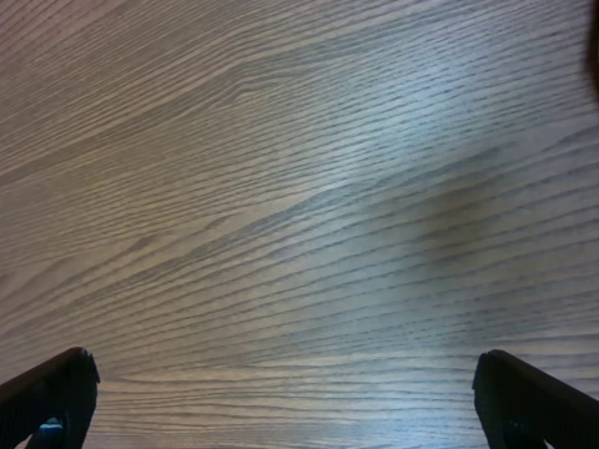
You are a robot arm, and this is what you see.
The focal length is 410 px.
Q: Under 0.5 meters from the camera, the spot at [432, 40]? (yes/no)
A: yes
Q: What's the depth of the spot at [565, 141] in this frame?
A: 0.234 meters
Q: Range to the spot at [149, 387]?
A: 0.359 meters
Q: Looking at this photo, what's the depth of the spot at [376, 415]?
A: 0.298 meters
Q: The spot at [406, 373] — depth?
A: 0.286 meters
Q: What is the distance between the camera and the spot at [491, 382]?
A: 0.090 meters
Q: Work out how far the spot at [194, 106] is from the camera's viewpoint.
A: 0.300 meters
